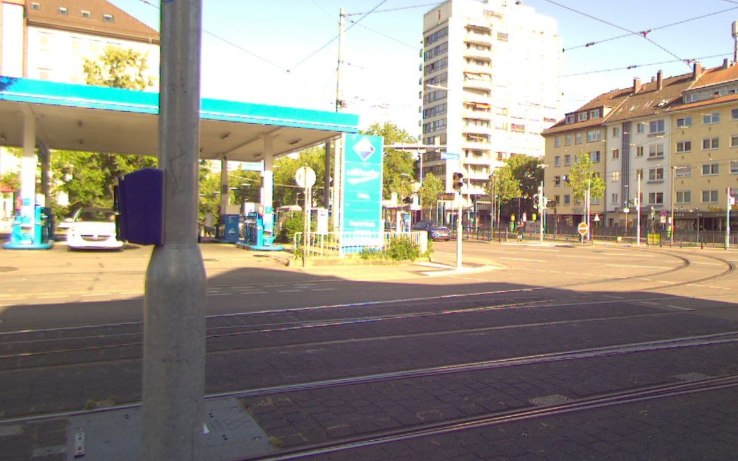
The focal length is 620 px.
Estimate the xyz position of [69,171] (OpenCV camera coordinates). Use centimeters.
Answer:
(-2093, -401, 4692)

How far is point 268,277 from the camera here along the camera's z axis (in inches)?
600

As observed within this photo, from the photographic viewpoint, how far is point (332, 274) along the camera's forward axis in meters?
15.9

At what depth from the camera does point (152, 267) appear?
15996 millimetres

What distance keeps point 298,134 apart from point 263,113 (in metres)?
4.46

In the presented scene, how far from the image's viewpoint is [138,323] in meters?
8.02

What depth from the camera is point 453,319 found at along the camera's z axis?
8.13m

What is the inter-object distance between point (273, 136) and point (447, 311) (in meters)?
21.4

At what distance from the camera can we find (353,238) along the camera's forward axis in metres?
19.9

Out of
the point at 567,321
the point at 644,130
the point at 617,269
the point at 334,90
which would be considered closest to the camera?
the point at 567,321

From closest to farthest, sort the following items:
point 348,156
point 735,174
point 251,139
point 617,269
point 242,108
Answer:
point 617,269 → point 348,156 → point 242,108 → point 251,139 → point 735,174

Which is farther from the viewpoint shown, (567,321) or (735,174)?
(735,174)

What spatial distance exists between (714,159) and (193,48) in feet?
237

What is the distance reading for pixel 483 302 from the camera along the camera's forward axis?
967 centimetres

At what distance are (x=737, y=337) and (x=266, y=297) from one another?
283 inches

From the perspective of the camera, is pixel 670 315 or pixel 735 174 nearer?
pixel 670 315

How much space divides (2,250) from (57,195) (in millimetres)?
42149

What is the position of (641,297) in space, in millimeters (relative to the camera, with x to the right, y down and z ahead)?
(4729, 1129, 10337)

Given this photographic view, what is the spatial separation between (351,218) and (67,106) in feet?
34.4

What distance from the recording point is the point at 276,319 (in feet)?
27.2

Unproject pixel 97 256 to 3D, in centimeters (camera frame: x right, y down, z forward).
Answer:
(-762, 69, 1881)

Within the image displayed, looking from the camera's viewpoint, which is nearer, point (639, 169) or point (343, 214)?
point (343, 214)

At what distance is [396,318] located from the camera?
8.14m
